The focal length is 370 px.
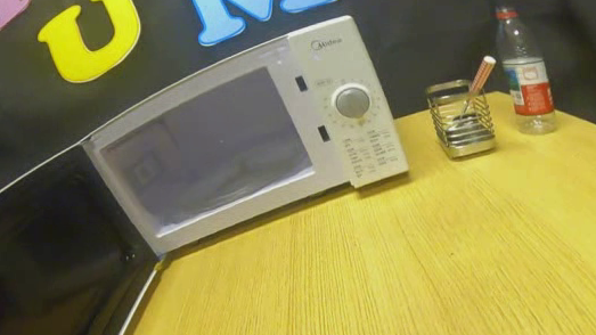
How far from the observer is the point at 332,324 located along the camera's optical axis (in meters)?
0.268

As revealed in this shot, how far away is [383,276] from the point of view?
0.298m

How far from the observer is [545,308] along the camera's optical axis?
0.627 ft

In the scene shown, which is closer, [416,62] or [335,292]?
[335,292]

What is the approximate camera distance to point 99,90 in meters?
0.854

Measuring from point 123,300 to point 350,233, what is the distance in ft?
0.989

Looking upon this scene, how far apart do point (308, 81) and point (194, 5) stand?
586 mm

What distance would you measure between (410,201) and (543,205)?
0.150 m

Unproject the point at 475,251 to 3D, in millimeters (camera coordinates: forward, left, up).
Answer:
(279, -148, -75)

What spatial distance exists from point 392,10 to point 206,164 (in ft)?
1.961

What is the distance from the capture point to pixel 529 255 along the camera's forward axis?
0.803ft

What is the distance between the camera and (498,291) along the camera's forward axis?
0.741 feet

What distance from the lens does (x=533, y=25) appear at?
69.3 cm

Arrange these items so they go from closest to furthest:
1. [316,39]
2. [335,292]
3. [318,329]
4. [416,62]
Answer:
[318,329]
[335,292]
[316,39]
[416,62]

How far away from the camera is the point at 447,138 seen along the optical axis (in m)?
0.468

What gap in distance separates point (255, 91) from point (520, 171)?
32.1 cm

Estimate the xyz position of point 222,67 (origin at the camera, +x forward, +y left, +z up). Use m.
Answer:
(0.422, 0.089, 0.138)

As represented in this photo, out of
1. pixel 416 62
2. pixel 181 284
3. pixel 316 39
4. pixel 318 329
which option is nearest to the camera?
pixel 318 329

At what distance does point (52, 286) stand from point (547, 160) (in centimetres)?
57.6

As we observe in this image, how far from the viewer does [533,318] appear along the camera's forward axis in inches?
7.41

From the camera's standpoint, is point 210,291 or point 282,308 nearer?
point 282,308

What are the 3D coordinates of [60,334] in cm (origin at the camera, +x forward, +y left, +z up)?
(29.1, 25.4, -16.8)

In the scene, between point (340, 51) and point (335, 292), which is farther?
point (340, 51)
